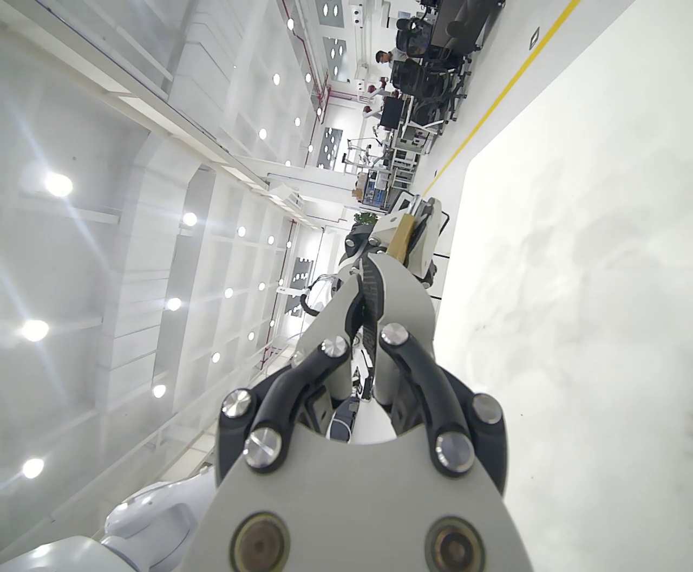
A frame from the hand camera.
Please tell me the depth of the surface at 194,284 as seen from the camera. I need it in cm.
about 410.4 centimeters
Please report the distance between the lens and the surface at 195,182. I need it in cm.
about 393.9 centimeters
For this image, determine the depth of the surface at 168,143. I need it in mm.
about 3192 millimeters
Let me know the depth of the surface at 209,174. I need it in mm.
about 4139 millimeters
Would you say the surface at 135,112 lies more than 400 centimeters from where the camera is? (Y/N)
N
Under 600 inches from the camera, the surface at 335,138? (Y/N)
Y
